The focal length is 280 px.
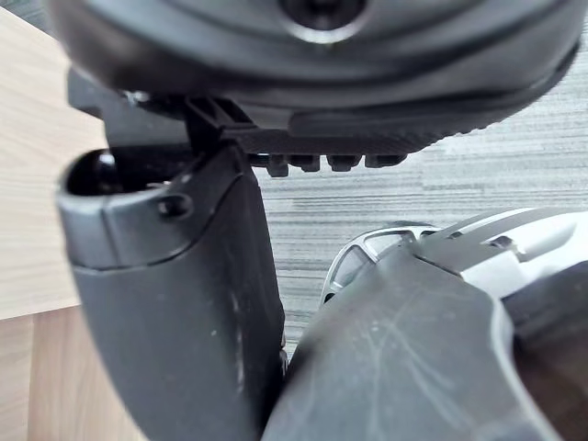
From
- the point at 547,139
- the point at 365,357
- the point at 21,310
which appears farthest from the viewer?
the point at 547,139

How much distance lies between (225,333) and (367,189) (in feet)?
1.597

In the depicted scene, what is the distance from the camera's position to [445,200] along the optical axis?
18.78 inches

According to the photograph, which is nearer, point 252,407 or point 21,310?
point 252,407

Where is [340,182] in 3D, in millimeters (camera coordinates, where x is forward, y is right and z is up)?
(529, 78, 82)

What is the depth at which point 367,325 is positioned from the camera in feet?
0.223

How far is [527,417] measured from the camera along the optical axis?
0.040 meters

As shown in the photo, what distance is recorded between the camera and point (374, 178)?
0.513 metres

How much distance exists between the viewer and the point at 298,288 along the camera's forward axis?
0.542 metres

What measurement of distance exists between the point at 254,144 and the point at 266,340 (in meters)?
0.052

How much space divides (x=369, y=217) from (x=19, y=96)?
0.538 m

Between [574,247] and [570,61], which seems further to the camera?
[574,247]

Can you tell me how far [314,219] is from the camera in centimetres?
53.9

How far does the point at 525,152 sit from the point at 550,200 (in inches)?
3.50

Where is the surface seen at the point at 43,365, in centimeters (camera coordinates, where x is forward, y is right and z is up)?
(62.1, -59.3, -32.4)

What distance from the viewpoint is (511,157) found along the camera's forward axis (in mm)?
461

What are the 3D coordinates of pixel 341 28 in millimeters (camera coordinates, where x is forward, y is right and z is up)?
(40, 6, 29)

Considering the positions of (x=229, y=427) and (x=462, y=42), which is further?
(x=229, y=427)

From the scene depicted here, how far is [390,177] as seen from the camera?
505mm

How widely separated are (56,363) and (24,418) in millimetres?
161

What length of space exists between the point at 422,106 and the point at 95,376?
786mm

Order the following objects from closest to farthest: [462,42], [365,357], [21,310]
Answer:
[462,42], [365,357], [21,310]

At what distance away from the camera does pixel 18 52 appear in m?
0.332
